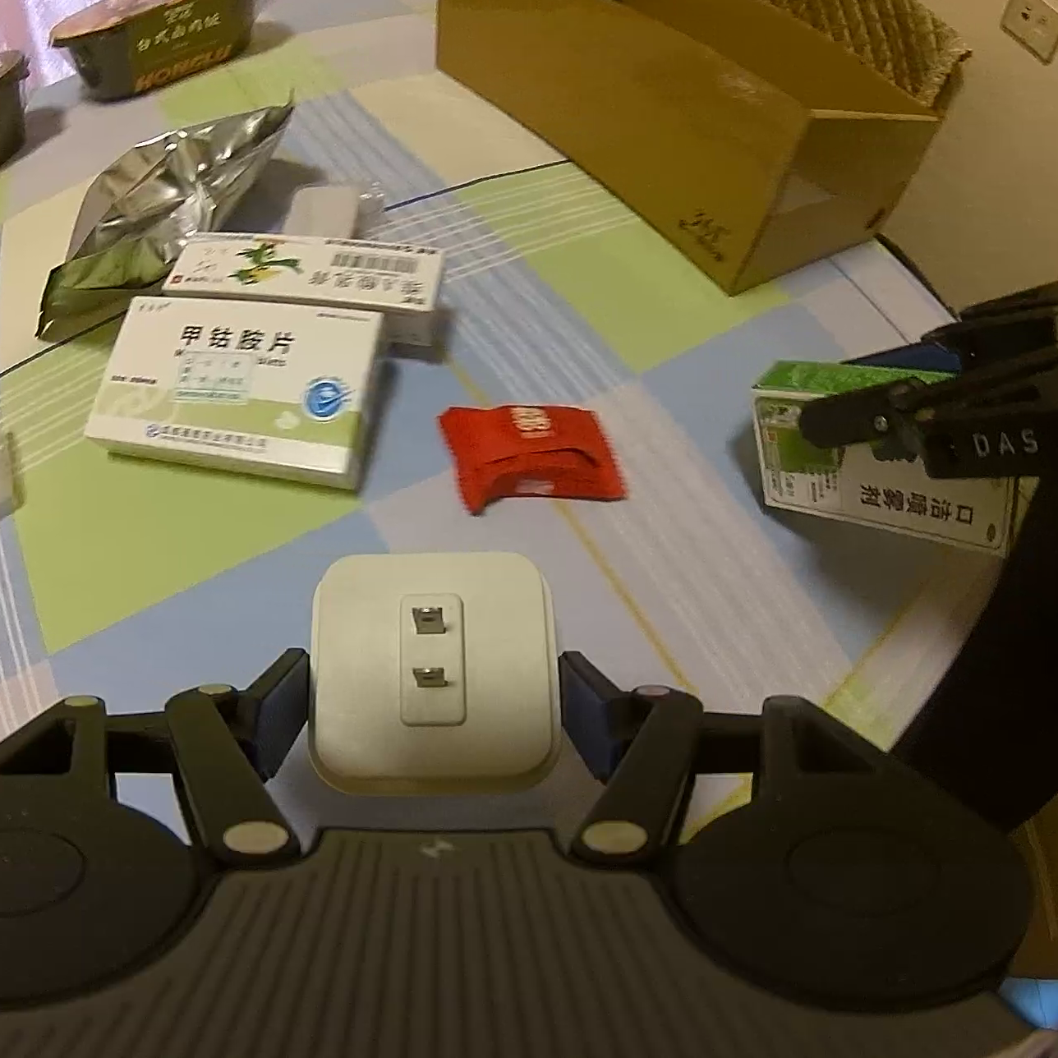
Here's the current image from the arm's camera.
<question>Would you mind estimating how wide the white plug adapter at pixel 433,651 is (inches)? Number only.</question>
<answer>2.1</answer>
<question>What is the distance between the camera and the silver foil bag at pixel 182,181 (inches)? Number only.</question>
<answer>10.7</answer>
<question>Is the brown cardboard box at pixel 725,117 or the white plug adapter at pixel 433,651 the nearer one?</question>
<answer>white plug adapter</answer>
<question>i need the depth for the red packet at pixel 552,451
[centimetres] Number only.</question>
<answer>24.2</answer>
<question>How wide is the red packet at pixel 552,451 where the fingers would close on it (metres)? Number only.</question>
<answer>0.037</answer>
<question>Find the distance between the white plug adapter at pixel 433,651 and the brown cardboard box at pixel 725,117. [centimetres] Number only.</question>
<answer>29.8</answer>
